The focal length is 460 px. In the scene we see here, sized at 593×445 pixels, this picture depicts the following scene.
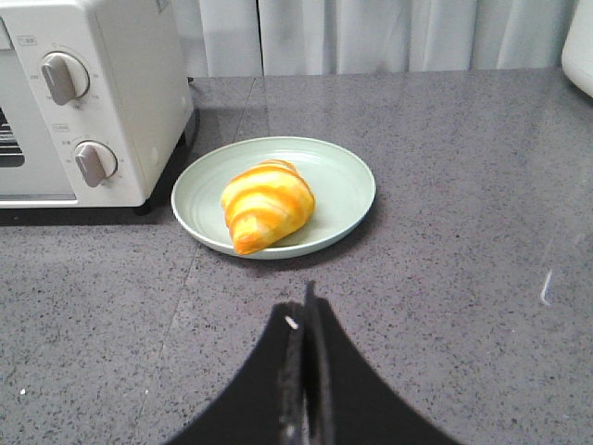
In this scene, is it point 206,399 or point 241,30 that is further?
point 241,30

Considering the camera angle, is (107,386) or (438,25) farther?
(438,25)

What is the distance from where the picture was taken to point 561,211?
17.13 inches

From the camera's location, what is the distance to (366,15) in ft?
2.279

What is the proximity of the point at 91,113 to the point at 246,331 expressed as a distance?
0.694ft

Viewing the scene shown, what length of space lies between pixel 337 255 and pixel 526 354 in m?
0.159

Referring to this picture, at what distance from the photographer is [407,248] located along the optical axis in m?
0.403

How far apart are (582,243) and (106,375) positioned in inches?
15.59

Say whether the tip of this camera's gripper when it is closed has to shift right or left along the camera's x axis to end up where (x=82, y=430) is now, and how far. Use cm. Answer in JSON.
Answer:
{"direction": "left", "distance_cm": 13.3}

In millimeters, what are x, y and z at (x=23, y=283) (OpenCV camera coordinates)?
(-229, 60, 390)

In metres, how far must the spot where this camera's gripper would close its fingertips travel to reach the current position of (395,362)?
0.218

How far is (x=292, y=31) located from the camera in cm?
71.4

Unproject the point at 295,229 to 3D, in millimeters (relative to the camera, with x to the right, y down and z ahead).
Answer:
(1, 15, 391)

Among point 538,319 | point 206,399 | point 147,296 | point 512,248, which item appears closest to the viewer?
point 206,399

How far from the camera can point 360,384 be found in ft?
0.251

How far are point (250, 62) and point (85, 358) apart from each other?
0.547 metres

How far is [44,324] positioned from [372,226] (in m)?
0.285

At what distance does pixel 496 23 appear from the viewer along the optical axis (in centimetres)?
69.8

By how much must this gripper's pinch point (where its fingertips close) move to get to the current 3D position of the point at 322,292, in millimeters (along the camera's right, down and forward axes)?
(20, 33, 249)

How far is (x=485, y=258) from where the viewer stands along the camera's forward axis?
1.276ft

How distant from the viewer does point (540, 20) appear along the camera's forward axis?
68.9 cm

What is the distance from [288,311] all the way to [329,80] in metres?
0.667

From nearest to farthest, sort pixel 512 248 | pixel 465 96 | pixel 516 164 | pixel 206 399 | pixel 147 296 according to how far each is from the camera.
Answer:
1. pixel 206 399
2. pixel 147 296
3. pixel 512 248
4. pixel 516 164
5. pixel 465 96

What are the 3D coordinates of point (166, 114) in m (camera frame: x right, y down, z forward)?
(-0.133, -0.101, 0.477)

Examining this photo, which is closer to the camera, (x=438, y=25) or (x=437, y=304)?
(x=437, y=304)

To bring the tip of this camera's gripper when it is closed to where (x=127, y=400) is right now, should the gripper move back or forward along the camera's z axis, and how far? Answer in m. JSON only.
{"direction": "forward", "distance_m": 0.182}

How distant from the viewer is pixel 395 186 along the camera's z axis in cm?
48.1
